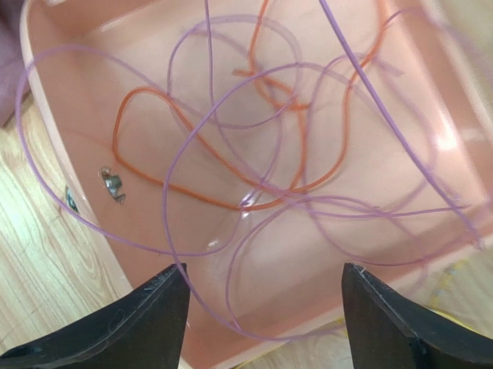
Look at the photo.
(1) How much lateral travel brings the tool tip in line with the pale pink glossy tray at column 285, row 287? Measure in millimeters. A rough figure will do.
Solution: right: 11 millimetres
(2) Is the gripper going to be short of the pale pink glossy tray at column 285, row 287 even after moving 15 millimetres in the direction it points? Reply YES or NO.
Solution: YES
